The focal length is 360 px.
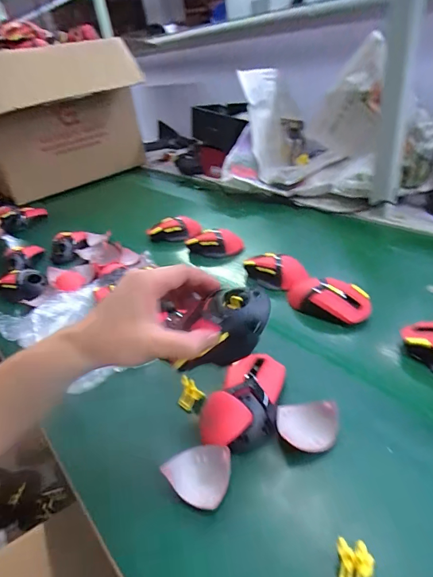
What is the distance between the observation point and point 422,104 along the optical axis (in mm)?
688

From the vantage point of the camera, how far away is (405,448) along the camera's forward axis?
0.346 metres

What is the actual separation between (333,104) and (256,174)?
23.5 centimetres

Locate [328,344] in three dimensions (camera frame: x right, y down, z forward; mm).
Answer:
(152, 76, 485)

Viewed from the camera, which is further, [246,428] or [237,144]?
[237,144]

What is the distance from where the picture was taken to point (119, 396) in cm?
46.7

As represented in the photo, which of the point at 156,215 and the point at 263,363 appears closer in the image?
the point at 263,363

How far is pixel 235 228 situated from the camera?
2.922 ft

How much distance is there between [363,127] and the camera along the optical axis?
81.3cm

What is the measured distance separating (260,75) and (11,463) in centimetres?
104.9

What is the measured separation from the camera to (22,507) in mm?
669

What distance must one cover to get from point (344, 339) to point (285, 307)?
0.355ft

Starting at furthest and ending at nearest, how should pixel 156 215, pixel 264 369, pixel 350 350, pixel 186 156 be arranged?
1. pixel 186 156
2. pixel 156 215
3. pixel 350 350
4. pixel 264 369

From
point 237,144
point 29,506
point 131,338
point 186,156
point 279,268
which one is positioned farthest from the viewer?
point 186,156

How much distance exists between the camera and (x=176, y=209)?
3.526 feet

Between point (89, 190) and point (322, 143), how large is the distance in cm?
75.6

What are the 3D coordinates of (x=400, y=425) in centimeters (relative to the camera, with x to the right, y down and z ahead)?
(18.7, 13.9, 36.5)

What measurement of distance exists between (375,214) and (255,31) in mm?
779

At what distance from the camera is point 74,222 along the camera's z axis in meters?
1.138

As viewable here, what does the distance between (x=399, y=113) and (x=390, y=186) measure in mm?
138

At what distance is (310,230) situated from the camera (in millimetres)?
817

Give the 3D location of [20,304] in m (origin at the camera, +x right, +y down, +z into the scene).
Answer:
(-0.344, 0.028, 0.632)

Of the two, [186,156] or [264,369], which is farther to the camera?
[186,156]
